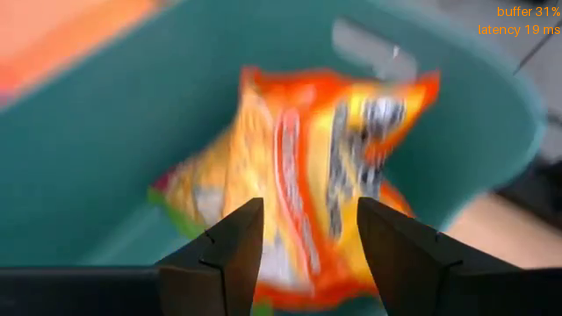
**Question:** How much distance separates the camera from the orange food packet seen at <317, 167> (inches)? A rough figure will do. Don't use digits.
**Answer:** Five inches.

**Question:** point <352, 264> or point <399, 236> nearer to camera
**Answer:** Point <399, 236>.

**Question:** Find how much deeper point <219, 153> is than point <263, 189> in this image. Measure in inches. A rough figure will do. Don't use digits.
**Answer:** Two inches.

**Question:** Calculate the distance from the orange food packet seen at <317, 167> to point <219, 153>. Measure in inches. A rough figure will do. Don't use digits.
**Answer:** Three inches.

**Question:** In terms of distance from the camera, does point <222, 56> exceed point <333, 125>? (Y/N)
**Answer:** Y.

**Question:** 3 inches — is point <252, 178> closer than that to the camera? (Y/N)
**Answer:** N.

